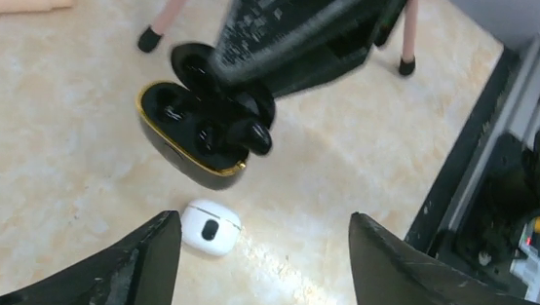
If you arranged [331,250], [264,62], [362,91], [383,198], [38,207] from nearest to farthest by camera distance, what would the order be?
[264,62], [38,207], [331,250], [383,198], [362,91]

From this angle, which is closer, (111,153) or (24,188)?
(24,188)

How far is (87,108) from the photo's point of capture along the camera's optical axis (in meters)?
0.40

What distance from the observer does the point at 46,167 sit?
0.36m

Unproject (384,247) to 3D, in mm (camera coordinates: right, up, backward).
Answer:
(29, -24, -107)

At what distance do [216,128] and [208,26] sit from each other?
13.33 inches

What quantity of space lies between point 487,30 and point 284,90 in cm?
62.4

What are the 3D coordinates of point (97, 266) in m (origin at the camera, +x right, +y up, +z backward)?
(-0.038, -0.025, -0.092)

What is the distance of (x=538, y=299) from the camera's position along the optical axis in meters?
0.47

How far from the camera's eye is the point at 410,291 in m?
0.09

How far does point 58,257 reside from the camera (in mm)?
340

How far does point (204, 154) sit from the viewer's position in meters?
0.17

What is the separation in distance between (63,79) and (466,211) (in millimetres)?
452

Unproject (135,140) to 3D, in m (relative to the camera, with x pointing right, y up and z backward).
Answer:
(-0.128, 0.011, -0.401)

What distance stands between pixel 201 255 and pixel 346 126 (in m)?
0.22

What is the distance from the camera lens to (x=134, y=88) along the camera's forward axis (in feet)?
1.38

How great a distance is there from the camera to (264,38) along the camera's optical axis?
164mm

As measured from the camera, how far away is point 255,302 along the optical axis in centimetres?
37.7

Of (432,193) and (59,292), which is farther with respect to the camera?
(432,193)

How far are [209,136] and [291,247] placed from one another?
0.862ft

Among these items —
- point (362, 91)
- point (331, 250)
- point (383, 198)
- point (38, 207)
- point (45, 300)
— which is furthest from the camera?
point (362, 91)

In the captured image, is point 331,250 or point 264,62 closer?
point 264,62

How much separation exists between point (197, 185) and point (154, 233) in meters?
0.29
